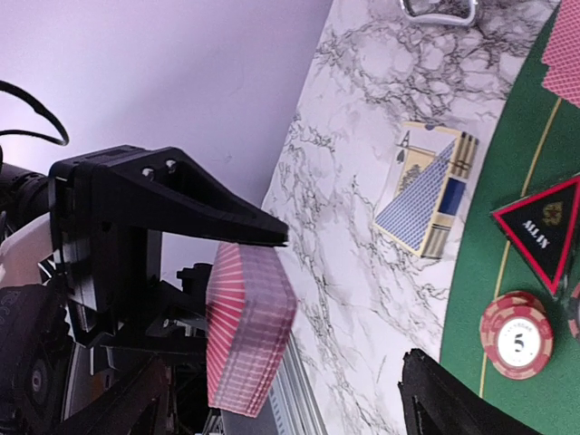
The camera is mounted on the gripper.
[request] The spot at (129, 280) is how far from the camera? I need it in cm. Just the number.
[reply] 15.2
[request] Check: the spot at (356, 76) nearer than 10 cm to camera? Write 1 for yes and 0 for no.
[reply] 0
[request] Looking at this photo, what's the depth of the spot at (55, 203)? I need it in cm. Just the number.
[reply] 10.7
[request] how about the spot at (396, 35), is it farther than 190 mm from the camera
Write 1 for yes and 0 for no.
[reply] 1
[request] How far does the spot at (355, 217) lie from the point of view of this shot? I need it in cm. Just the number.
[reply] 31.4
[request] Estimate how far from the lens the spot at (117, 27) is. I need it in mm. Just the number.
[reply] 409
